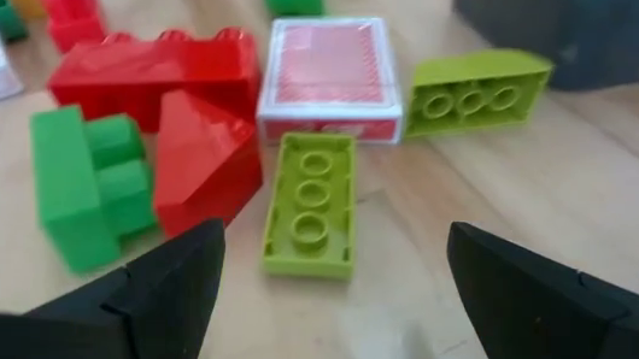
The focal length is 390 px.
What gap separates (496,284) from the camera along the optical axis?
0.285 ft

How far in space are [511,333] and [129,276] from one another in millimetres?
76

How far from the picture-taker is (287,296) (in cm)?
13.8

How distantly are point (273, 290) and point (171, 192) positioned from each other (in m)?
0.05

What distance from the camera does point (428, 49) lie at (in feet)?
0.80

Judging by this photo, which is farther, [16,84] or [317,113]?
[16,84]

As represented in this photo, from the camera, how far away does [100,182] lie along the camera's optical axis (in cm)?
14.0

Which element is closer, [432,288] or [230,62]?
[432,288]

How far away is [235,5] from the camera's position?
29.1cm

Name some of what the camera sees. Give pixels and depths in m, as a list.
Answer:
- pink-white card (330, 76): 0.196 m
- lime brick (311, 202): 0.148 m

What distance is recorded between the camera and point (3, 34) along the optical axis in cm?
25.1

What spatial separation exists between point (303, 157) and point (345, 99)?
3.7cm

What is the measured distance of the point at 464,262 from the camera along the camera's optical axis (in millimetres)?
100

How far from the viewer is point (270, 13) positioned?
10.99 inches

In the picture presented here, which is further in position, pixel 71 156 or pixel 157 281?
pixel 71 156

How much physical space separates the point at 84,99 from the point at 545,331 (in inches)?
7.61

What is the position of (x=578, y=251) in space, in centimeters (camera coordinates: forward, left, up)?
(15.0, -9.5, -2.6)

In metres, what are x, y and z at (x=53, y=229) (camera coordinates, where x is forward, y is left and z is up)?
(0.126, 0.088, -0.017)
